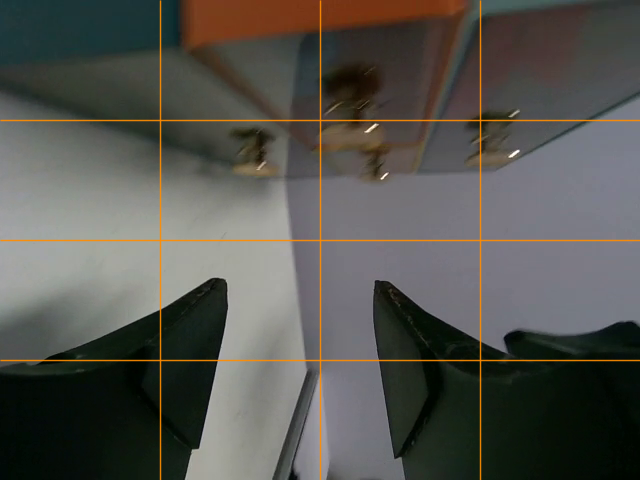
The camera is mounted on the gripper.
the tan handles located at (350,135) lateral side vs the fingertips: Right.
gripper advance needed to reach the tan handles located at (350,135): 66 millimetres.
